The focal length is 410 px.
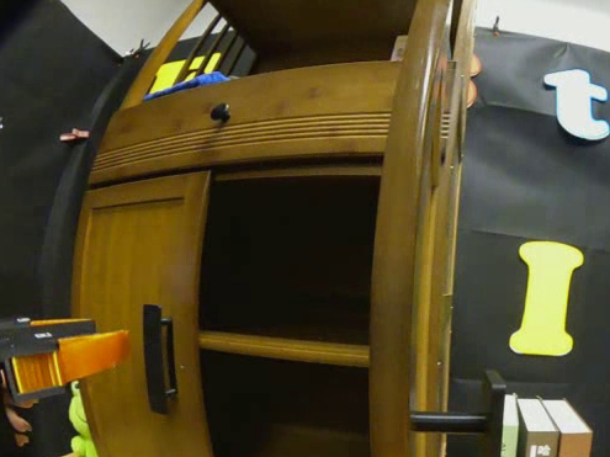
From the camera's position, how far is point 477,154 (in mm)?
997

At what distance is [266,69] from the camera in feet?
3.655

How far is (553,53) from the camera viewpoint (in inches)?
40.34

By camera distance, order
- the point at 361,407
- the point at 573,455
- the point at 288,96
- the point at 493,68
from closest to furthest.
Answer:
the point at 573,455, the point at 288,96, the point at 361,407, the point at 493,68

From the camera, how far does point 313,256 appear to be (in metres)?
0.895

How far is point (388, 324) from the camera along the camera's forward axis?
0.513ft

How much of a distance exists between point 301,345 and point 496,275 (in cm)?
68.2

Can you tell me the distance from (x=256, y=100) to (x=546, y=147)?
82.8cm

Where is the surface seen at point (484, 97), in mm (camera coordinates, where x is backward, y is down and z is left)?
(-1031, -458, -477)

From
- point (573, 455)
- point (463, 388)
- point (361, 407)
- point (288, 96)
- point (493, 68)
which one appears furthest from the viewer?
point (493, 68)

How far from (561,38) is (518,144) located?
0.629 m

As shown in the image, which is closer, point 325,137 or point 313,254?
point 325,137

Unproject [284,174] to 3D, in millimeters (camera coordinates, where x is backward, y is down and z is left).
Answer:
(-500, -76, 30)

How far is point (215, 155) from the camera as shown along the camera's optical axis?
53.5 cm

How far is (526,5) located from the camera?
1.200 meters

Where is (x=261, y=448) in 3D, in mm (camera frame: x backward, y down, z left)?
(-734, 503, 141)

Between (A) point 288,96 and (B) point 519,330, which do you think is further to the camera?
(B) point 519,330

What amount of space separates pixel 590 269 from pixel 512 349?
337 millimetres

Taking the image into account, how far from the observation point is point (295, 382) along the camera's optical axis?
34.40 inches

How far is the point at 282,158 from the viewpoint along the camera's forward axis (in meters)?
0.493

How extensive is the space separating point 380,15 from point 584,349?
116.3 cm

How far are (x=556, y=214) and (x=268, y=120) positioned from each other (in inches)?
32.00
